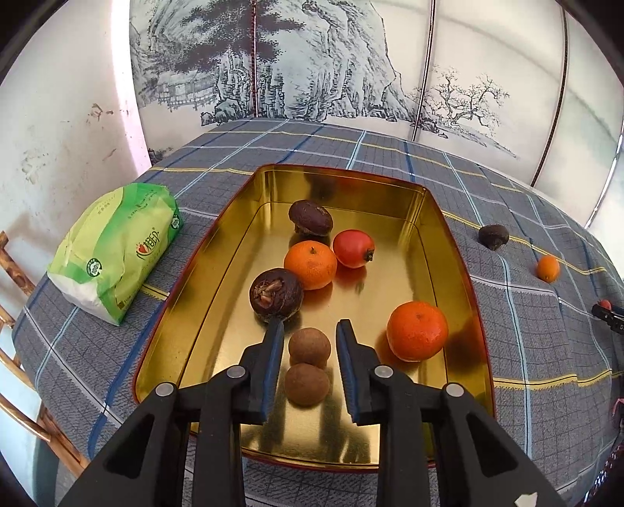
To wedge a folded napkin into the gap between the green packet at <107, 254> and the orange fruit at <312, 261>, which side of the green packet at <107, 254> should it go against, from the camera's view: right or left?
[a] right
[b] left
a

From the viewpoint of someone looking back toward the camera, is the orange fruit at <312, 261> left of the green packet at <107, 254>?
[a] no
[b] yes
b

